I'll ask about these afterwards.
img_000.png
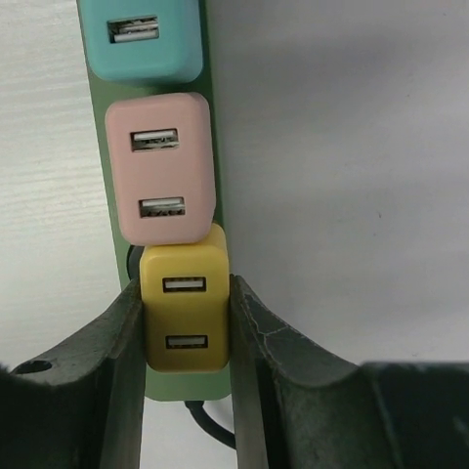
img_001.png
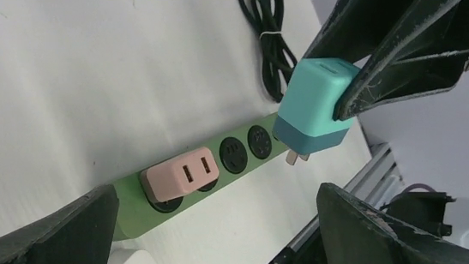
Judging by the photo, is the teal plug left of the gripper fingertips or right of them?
Right.

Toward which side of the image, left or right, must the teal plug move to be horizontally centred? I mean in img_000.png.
Right.

